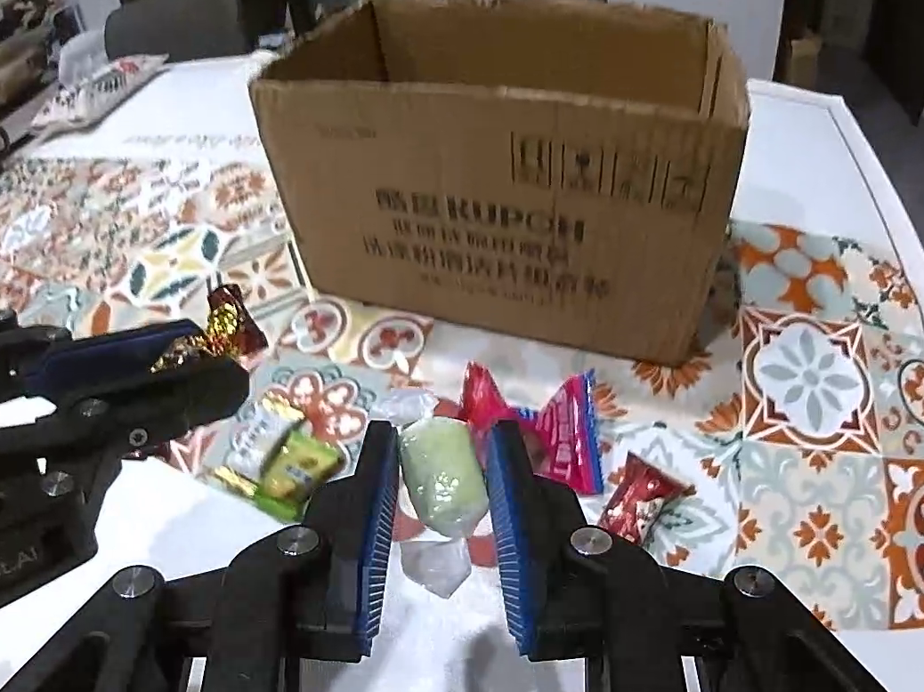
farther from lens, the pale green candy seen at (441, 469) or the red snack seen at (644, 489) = The red snack.
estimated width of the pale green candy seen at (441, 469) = 1.6 cm.
